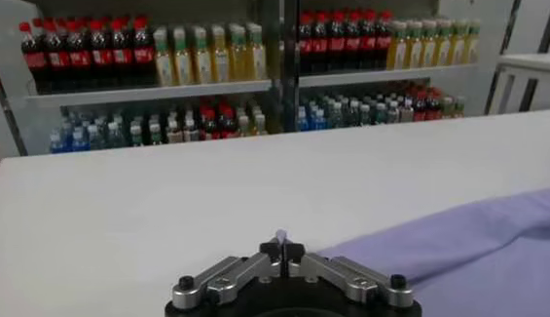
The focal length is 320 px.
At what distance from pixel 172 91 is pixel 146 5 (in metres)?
0.44

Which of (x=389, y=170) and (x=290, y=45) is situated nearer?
(x=389, y=170)

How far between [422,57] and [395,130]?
3.501 ft

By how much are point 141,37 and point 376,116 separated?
1.03m

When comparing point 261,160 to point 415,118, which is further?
point 415,118

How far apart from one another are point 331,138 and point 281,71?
2.455 feet

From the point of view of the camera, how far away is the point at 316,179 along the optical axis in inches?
16.28

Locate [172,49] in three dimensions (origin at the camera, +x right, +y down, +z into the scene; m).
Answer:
(-0.383, -0.405, 1.193)

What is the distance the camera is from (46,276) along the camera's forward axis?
263 mm

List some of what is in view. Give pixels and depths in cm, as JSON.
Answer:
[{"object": "shirt", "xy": [476, 249], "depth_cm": 29.6}]

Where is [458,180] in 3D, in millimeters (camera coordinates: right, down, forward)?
(233, 29, 414)

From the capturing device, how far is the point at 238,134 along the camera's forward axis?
135.9 centimetres

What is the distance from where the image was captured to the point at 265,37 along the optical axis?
50.28 inches

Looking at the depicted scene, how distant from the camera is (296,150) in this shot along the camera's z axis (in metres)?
0.49

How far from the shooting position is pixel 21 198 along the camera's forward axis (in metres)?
0.37

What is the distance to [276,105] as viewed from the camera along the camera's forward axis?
1285 mm

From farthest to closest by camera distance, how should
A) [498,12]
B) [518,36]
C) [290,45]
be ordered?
[518,36], [498,12], [290,45]

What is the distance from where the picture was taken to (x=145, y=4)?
1336 millimetres
